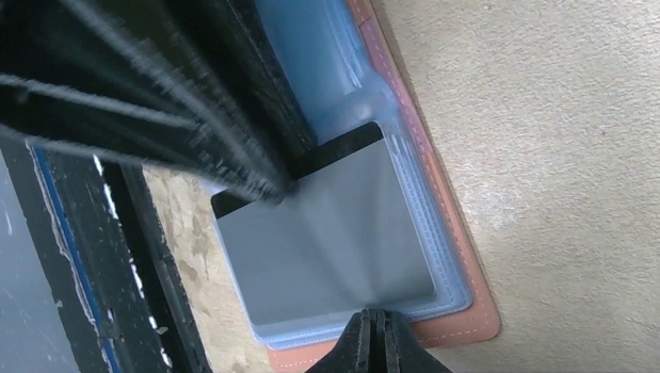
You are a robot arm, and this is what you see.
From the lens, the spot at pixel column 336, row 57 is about 5.6 in away.
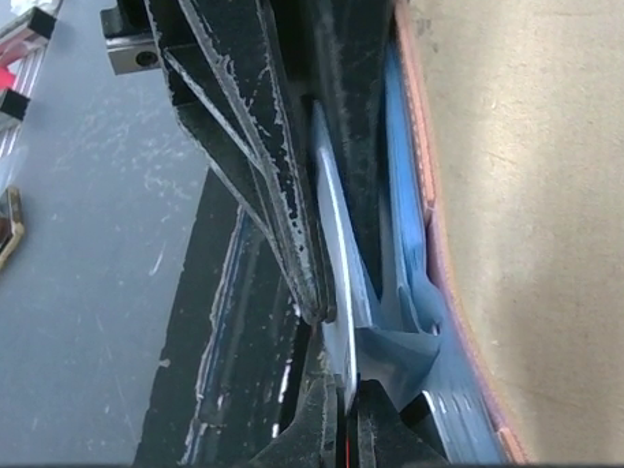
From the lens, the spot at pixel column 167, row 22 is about 5.3 in away.
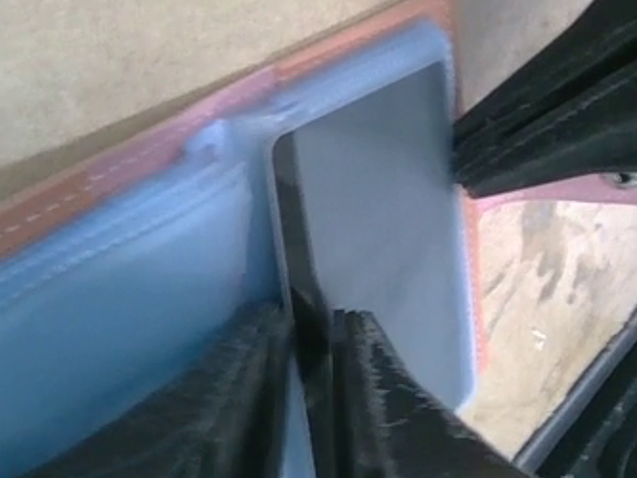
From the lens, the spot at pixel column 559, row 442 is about 13.4 in away.
